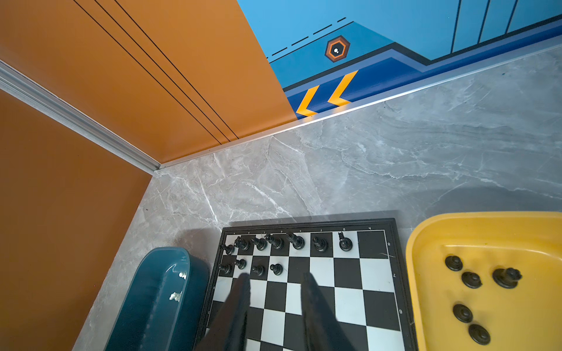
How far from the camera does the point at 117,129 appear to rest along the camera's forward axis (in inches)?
25.81

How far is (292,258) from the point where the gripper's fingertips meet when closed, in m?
0.237

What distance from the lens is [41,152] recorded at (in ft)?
1.756

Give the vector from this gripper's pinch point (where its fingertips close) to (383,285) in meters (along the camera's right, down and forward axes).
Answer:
(0.137, 0.083, 0.149)

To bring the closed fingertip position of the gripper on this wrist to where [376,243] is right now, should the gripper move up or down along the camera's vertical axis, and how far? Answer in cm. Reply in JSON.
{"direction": "down", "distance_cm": 4.4}

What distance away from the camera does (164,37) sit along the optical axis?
40.2 cm

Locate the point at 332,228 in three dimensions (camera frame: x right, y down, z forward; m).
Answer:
(0.091, 0.087, 0.309)

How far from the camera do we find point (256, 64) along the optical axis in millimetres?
427

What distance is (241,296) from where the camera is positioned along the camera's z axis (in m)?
0.076

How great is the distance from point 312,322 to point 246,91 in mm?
484

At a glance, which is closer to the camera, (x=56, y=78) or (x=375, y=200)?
(x=375, y=200)

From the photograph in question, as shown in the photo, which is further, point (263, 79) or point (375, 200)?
point (263, 79)

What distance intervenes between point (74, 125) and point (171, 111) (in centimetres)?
32.2

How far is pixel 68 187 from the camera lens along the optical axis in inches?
22.37

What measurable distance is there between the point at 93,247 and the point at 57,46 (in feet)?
1.645

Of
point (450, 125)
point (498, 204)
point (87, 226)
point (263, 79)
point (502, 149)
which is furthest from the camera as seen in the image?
point (87, 226)

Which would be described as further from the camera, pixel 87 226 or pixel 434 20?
pixel 87 226

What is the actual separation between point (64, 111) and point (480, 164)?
3.167 feet

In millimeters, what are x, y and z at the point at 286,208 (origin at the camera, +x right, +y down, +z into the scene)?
(24, 71, 392)

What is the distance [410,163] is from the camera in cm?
32.1

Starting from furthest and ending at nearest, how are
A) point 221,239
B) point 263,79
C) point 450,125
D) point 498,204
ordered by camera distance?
1. point 263,79
2. point 221,239
3. point 450,125
4. point 498,204

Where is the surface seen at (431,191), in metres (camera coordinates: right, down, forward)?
(0.229, 0.030, 0.286)

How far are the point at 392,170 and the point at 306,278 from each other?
308 mm

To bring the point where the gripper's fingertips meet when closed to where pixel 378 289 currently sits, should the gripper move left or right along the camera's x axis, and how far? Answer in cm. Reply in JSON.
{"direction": "right", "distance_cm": 13.1}

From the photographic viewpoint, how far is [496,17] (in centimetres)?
32.0

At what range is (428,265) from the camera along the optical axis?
24.3 centimetres

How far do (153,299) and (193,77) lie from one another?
18.77 inches
